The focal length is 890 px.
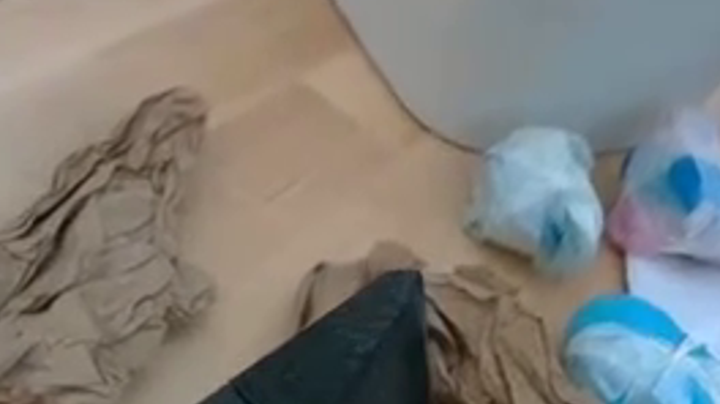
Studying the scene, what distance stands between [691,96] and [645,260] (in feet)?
0.270

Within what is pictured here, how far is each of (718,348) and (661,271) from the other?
0.108ft

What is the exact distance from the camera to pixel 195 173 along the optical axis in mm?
270

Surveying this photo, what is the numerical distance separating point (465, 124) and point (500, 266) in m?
0.054

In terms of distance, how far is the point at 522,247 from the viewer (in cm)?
27.4

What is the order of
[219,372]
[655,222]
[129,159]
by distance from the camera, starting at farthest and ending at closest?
[655,222], [129,159], [219,372]

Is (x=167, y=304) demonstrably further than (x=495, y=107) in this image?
No

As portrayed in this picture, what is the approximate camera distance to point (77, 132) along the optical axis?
0.268 m

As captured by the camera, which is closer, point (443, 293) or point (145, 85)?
point (443, 293)

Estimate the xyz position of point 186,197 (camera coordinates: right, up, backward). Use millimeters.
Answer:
(-47, 2, -263)

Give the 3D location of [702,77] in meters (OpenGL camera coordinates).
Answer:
(0.134, 0.049, -0.328)

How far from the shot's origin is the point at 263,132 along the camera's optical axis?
28.8 cm

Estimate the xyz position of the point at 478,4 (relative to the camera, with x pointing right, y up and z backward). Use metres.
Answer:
(0.037, 0.062, -0.273)

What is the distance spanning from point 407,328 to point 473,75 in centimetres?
20.7

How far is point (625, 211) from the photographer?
298 mm

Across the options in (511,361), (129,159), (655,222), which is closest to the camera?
(511,361)

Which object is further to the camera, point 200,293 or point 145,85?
point 145,85

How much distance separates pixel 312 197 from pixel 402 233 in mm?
29

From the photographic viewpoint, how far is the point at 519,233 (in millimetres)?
271

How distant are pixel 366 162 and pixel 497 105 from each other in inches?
1.88

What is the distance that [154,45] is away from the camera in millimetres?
300

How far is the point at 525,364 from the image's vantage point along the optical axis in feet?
0.668

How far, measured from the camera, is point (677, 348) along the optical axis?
236 mm
